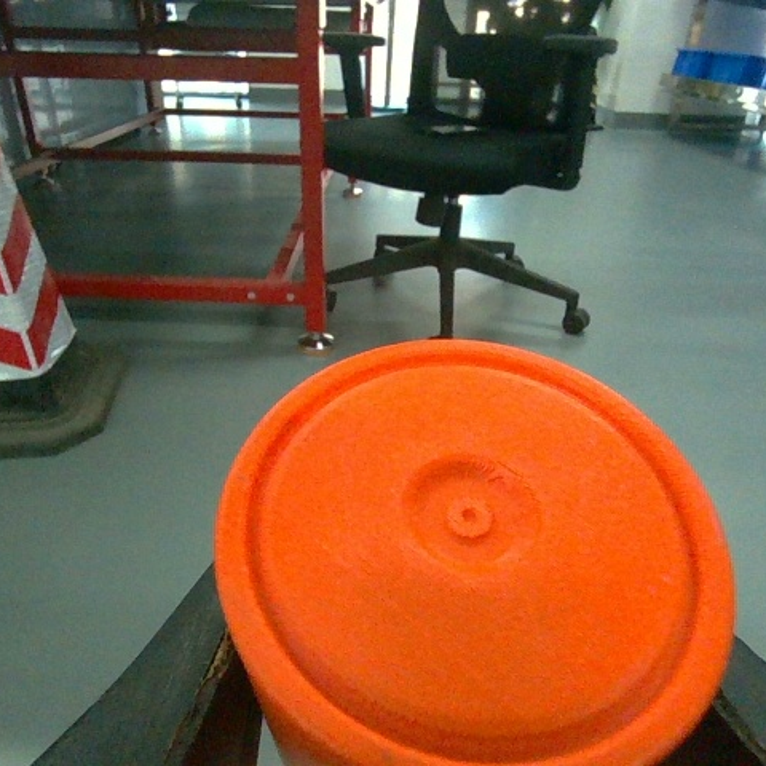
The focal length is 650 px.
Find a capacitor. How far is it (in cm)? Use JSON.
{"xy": [476, 551], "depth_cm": 6.4}
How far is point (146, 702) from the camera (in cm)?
6.3
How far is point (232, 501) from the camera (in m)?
0.064
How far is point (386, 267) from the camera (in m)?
1.565
